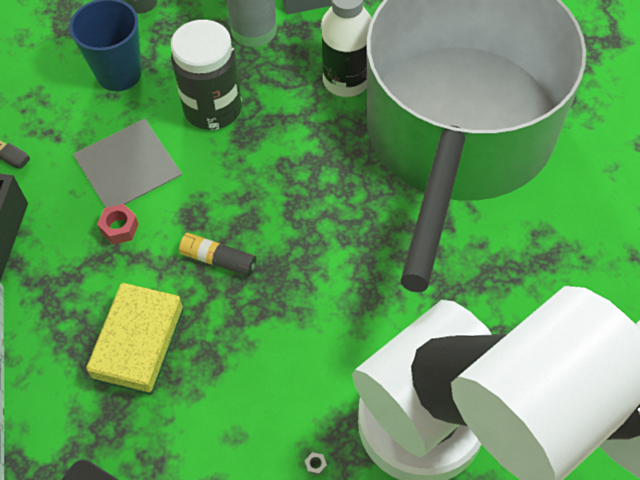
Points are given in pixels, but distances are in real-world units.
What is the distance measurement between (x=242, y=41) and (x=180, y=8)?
90mm

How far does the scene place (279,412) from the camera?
824mm

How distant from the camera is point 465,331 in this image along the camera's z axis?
700mm

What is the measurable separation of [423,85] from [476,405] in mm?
512

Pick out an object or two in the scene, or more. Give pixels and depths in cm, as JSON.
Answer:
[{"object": "pot", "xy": [470, 89], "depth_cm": 99.0}, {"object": "jar", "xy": [206, 74], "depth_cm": 89.8}]

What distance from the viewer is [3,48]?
1.034m

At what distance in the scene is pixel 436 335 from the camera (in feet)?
2.297

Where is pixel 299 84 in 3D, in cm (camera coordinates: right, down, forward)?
(-2.2, -16.3, 100.2)

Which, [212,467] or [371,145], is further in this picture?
[371,145]

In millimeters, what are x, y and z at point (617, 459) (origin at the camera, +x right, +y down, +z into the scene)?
(190, 140, 609)

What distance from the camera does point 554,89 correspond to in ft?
3.159

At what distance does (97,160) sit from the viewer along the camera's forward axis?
3.136ft

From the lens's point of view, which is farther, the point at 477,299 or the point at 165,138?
the point at 165,138

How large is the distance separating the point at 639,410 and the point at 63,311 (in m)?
0.533

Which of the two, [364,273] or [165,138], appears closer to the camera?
[364,273]

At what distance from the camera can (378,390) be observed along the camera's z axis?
695mm

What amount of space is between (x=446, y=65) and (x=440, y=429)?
0.455 metres

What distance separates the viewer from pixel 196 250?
884 mm
